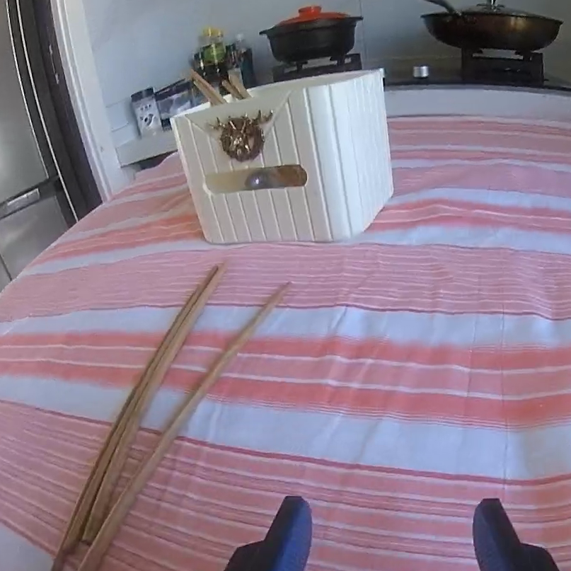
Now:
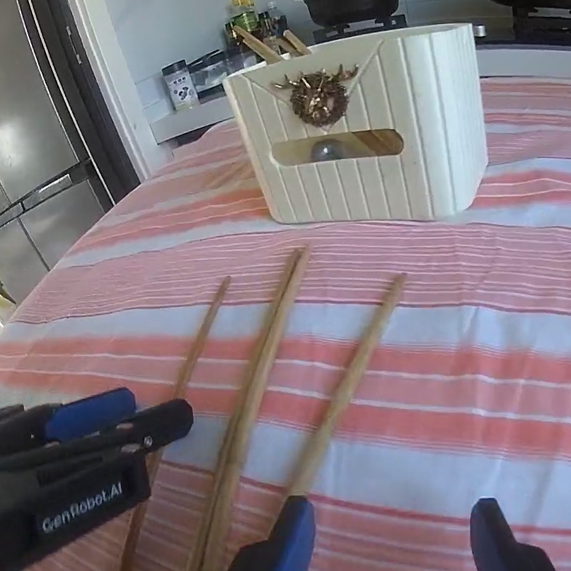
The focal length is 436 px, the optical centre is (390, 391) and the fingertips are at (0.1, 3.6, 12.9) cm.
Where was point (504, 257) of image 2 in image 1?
[381, 269]
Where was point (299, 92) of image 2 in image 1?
[227, 132]
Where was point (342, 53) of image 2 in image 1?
[267, 99]
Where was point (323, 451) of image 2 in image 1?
[196, 408]
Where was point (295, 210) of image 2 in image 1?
[222, 232]
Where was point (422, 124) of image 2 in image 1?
[321, 161]
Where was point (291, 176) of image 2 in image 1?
[219, 203]
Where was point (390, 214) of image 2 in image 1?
[297, 236]
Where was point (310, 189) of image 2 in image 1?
[235, 214]
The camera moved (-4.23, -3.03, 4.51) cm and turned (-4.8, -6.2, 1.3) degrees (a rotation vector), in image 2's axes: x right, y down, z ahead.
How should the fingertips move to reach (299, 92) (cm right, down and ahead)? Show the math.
Match in image 1: (227, 132)
Lens distortion: too large to triangulate
Depth by eye ≈ 21.8 cm
Right of the camera ≈ -5.6 cm
Down from the camera ≈ -18.4 cm
Offset = (right, down, depth) - fingertips = (-5.6, -18.4, 21.8) - (0.1, 3.6, 12.9) = (-5.7, -22.0, 8.9) cm
Would the fingertips close on that exact spot? no
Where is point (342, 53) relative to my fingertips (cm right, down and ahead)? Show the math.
Match in image 1: (267, 99)
Lens distortion: too large to triangulate
Depth by eye ≈ 19.2 cm
Right of the camera ≈ -2.7 cm
Down from the camera ≈ -19.3 cm
Offset = (right, down, depth) - fingertips = (-2.7, -19.3, 19.2) - (0.1, 3.6, 12.9) = (-2.8, -22.9, 6.3) cm
Would the fingertips close on that exact spot? no
